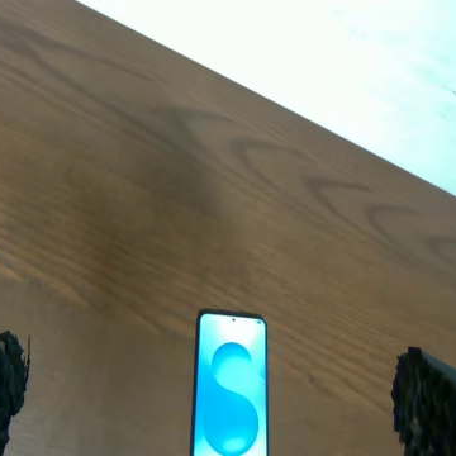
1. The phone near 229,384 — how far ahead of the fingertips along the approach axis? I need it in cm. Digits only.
22.0
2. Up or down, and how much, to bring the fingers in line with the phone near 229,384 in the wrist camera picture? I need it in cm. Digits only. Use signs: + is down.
23.9
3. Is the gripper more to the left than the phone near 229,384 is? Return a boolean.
true
